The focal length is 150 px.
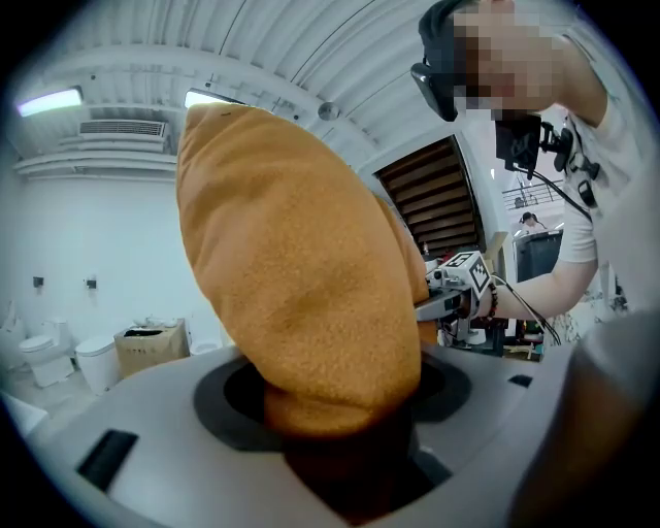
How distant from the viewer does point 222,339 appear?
1537mm

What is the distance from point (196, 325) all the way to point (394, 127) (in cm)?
351.4

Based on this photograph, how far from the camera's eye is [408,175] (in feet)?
7.238

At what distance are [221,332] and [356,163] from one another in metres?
3.148

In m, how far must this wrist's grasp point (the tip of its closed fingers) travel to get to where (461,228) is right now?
3.408

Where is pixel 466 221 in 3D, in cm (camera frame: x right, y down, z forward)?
(237.2, -70.5, 221.9)

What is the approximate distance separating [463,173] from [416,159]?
75.3cm

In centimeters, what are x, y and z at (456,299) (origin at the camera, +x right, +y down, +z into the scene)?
(21.4, 6.8, 22.5)

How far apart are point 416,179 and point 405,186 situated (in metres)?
0.238

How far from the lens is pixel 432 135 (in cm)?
138.9

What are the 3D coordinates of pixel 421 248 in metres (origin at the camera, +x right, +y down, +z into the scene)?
(2.019, -0.292, 3.285)

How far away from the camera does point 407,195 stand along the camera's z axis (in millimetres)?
2499

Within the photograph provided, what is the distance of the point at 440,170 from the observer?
1.867 m

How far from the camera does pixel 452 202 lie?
7.258 feet

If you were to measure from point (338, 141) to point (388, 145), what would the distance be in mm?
684

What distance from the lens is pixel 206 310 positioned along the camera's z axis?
1.546 m

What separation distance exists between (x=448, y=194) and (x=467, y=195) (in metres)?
0.325

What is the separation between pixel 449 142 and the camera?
1471 mm

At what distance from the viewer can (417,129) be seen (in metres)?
1.409
